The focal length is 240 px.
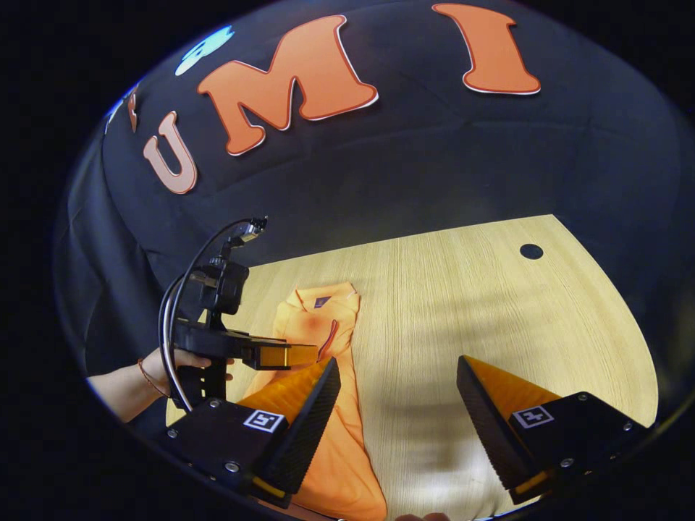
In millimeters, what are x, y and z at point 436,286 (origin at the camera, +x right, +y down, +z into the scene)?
(163, 54, 400)

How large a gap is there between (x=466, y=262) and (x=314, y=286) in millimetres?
352

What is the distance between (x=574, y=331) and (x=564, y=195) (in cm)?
37.5

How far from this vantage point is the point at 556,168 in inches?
11.87

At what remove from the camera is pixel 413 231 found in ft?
1.820

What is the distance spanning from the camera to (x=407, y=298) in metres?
0.405

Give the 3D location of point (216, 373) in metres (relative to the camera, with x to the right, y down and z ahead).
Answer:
(-0.154, 0.136, 0.200)

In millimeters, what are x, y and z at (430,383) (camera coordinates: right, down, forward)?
(102, 186, 254)

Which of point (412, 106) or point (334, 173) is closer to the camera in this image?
point (412, 106)

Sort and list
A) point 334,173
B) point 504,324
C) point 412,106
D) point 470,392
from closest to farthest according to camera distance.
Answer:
1. point 470,392
2. point 504,324
3. point 412,106
4. point 334,173

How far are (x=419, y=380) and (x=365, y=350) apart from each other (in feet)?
0.355

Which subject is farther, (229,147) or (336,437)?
(229,147)

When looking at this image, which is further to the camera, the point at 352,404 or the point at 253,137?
the point at 253,137

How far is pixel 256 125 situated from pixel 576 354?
71.5 centimetres

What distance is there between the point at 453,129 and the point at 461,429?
52.5 centimetres

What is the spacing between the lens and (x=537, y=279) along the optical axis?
299 millimetres

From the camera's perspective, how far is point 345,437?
224mm

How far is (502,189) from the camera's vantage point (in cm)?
39.3

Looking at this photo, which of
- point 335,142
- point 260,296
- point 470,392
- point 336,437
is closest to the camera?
point 470,392

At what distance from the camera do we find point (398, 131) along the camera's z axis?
0.356m

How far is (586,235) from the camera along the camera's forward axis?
1.295 ft

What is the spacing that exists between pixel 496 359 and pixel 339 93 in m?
0.540

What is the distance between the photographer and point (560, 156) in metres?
0.275
